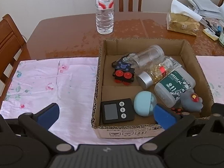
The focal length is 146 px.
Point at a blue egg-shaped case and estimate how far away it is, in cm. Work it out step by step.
Position in the image: (144, 103)
Edges: (139, 116), (149, 91)
Apparent size = sqrt((149 - 139)^2 + (116 - 91)^2) = 27 px
Real size ≈ 5.8 cm
Depth = focal length * real size / apparent size = 146 * 5.8 / 27 = 31.4 cm
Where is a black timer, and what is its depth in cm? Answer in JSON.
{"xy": [117, 111], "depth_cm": 30.4}
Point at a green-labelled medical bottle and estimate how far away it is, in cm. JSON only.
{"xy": [174, 86], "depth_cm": 29.3}
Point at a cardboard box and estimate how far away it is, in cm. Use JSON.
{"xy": [204, 75], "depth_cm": 28.7}
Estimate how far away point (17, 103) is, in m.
0.344
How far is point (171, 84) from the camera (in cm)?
29.5
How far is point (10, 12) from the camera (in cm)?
121.6
